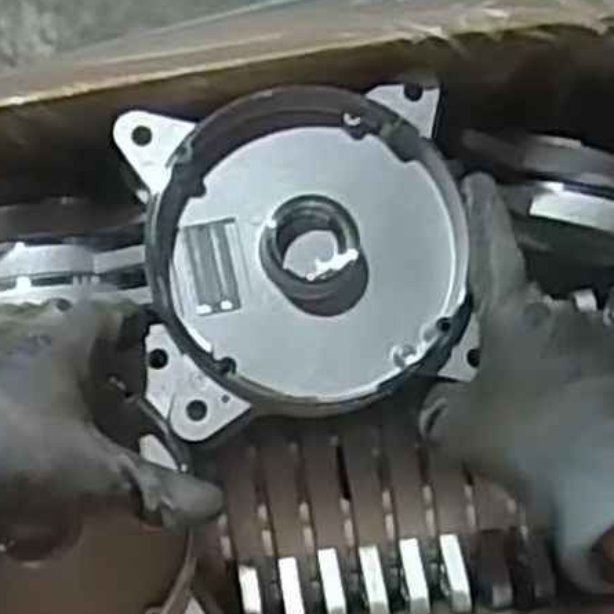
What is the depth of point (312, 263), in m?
0.452
